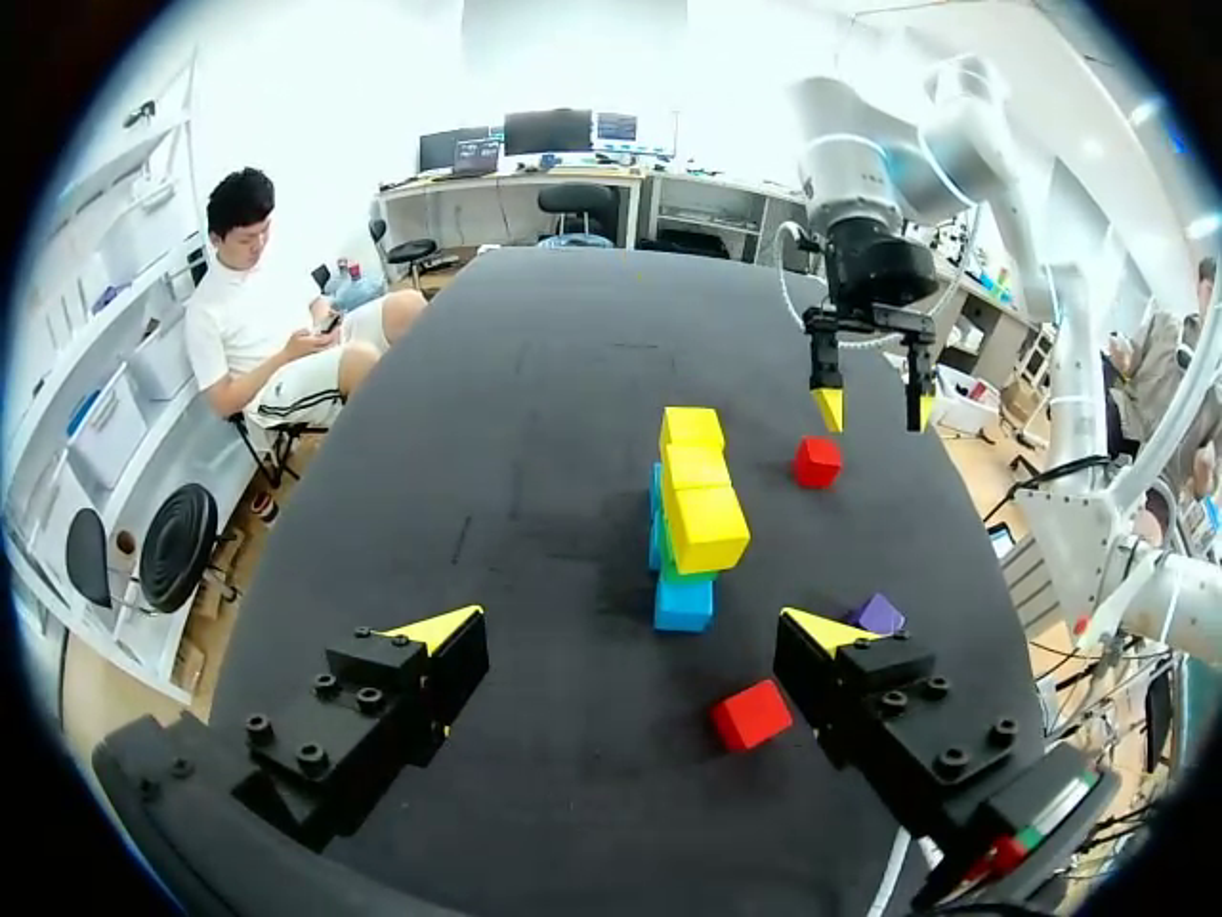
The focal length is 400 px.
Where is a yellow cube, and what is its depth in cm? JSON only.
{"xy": [707, 524], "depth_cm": 18.2}
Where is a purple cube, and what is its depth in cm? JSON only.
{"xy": [875, 616], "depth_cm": 21.1}
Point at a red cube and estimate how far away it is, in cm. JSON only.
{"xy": [749, 717], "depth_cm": 17.3}
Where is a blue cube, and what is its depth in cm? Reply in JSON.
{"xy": [680, 602], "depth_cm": 21.6}
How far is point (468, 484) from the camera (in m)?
0.296
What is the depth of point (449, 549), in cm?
25.7
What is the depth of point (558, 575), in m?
0.253
